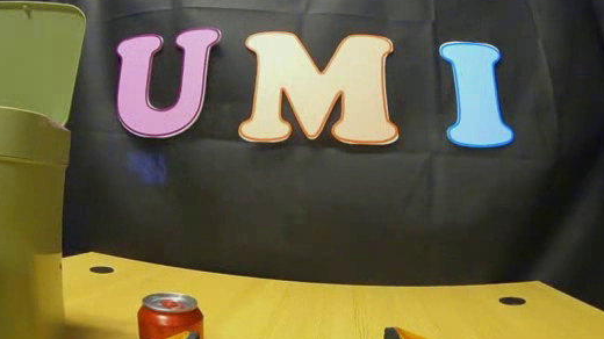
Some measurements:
Need the closer of pixel [275, 129] and pixel [2, 286] to the camera. Format: JSON
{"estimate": "pixel [2, 286]"}
Could you work out the distance between pixel [302, 207] and pixel [69, 224], in inches? Format: JSON
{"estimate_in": 26.4}
Quick one: pixel [302, 207] nearer the lens than pixel [5, 139]? Format: JSON
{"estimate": false}
Depth of pixel [207, 226] from the viewer, in inches? Format: JSON
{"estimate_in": 32.9}
Judging from the image, how far is pixel [2, 286] from pixel [207, 226], in inches? Format: JSON
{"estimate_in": 24.3}
Guess how far pixel [69, 224] is from the lens. Give it in inches. Format: JSON
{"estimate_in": 34.9}
